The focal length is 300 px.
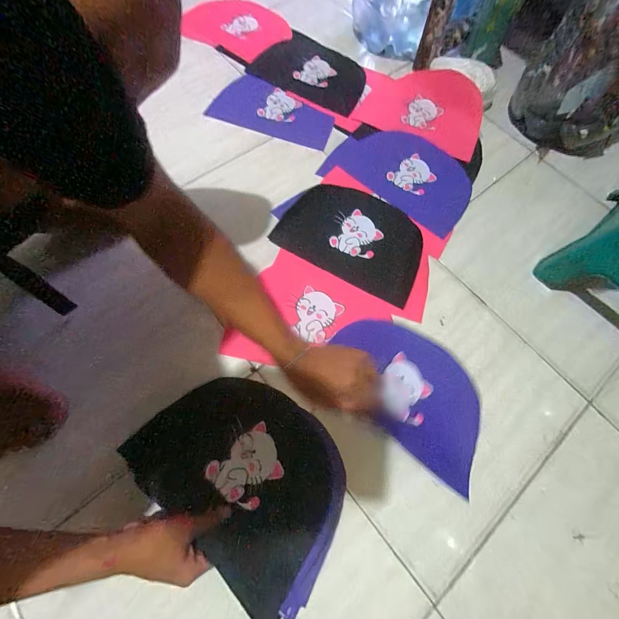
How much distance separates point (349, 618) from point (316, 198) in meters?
0.669

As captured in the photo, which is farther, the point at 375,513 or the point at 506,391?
the point at 506,391

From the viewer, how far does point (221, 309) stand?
0.362 m

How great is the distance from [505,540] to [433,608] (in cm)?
13.5

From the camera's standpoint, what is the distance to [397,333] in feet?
1.710

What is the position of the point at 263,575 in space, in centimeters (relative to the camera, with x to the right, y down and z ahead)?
(-5.6, 33.2, 38.2)

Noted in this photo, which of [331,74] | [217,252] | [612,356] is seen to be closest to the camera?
[217,252]

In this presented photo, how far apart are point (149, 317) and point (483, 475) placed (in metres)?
0.604

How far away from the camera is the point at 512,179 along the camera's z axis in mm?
647

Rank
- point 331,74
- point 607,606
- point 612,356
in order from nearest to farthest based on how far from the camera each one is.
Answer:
point 607,606 < point 612,356 < point 331,74

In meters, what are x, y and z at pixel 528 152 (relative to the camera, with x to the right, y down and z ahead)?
(0.523, -0.374, 0.679)

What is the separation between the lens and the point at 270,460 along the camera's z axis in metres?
0.450

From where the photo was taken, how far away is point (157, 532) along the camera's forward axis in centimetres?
34.8

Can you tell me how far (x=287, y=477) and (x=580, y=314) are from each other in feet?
1.908

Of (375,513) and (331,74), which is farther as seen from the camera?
(331,74)

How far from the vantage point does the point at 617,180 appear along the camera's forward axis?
2.153 feet

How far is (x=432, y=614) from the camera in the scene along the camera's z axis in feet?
1.283

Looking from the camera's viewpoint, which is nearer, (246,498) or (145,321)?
(246,498)

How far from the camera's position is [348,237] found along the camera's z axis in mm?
584

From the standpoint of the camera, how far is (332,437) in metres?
0.458

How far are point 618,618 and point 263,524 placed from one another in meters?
0.484

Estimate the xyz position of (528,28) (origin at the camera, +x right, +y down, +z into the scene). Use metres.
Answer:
(0.556, -0.710, 0.714)

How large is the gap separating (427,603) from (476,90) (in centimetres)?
95.0
